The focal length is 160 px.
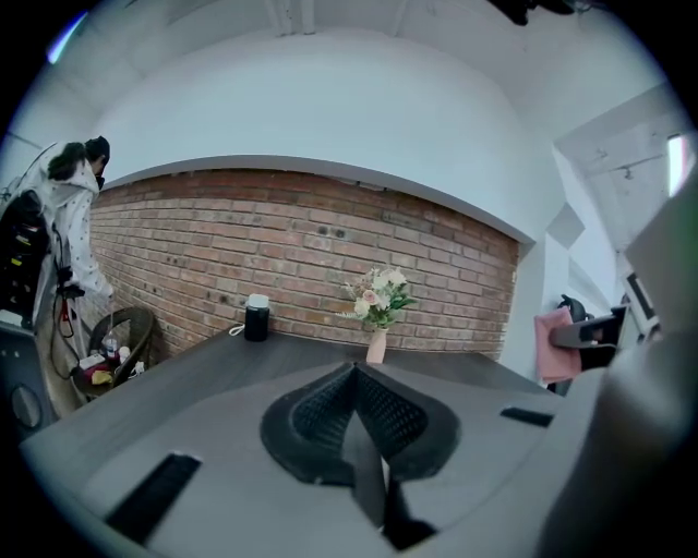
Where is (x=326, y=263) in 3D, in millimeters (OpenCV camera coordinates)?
(-102, -68, 654)

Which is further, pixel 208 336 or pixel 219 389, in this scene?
pixel 208 336

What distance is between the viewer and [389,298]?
1.496ft

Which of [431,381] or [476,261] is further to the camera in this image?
[476,261]

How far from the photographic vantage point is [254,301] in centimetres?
51.0

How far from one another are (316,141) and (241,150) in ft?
0.991

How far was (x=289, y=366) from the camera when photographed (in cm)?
41.6

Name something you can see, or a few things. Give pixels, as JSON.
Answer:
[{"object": "cloth", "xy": [552, 344]}]

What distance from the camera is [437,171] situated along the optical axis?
54.5 centimetres

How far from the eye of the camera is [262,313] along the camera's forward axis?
1.664ft

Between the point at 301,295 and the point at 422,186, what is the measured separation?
0.646 metres

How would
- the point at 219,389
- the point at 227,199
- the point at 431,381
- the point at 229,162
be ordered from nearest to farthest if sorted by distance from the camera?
the point at 219,389 < the point at 431,381 < the point at 229,162 < the point at 227,199

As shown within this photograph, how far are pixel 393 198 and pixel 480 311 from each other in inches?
28.58

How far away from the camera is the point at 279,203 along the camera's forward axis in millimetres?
628

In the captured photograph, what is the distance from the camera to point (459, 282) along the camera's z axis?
28.12 inches

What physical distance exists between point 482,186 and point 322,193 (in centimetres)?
72.4

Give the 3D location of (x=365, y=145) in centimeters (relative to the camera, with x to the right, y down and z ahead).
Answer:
(5.3, -50.8, 51.6)

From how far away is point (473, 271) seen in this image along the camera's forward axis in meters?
0.722
